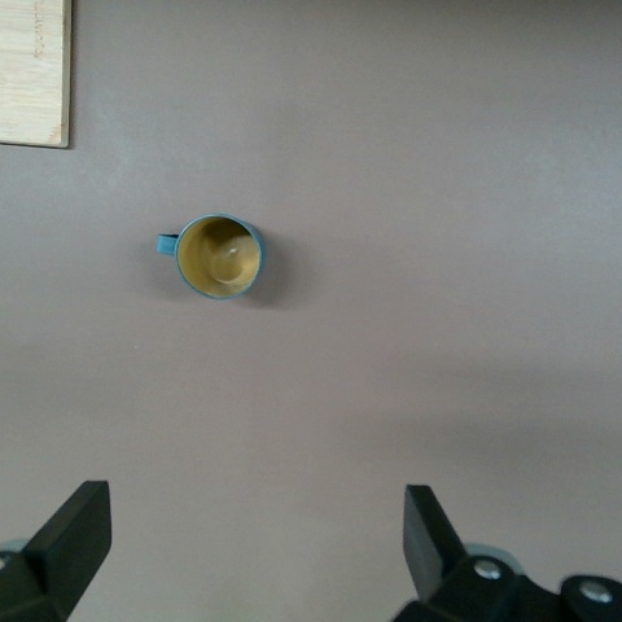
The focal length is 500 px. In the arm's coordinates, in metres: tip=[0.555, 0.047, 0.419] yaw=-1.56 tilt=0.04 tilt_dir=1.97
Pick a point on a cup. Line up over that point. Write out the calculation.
Cup: pixel (220, 254)
Where the gripper would land: (296, 316)
Gap right in the image ≈ -0.085 m
Gap up in the image ≈ 0.072 m
Image right, in the arm's axes = (cos(yaw), sin(yaw)) = (cos(-1.56), sin(-1.56)) = (0.011, -1.000)
Image up, in the arm's axes = (-sin(yaw), cos(yaw)) = (1.000, 0.011)
Move = gap right * image right + gap up * image up = -0.085 * (0.011, -1.000) + 0.072 * (1.000, 0.011) = (0.071, 0.086) m
Goal = tip + move = (0.555, 0.047) + (0.071, 0.086) = (0.626, 0.133) m
Distance to move = sqrt(0.071^2 + 0.086^2) = 0.112 m
Lined up before moving (within 0.02 m)? 0.112 >= 0.02, so no
